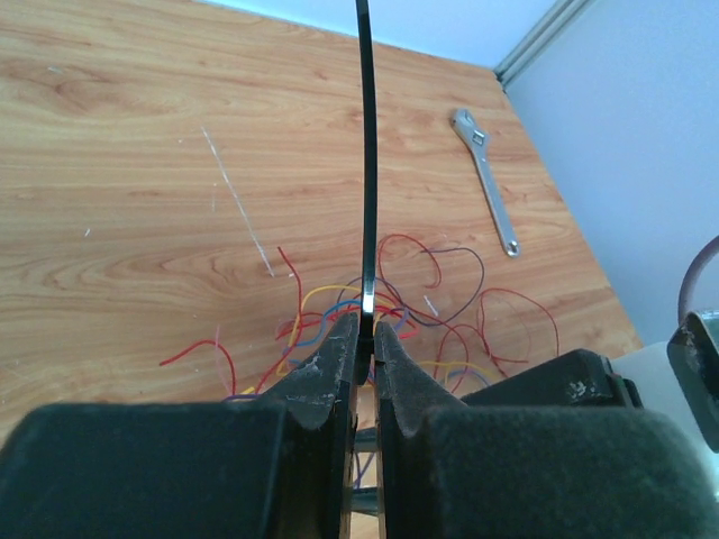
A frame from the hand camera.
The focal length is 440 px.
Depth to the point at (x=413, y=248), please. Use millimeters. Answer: around 498 mm
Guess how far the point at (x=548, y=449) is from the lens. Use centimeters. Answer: around 3.3 cm
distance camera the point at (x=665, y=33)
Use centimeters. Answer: around 64.5 cm
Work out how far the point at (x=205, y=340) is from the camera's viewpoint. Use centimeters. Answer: around 33.9 cm
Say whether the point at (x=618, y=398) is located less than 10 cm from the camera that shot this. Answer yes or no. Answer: no
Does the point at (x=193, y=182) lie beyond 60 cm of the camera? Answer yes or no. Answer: no
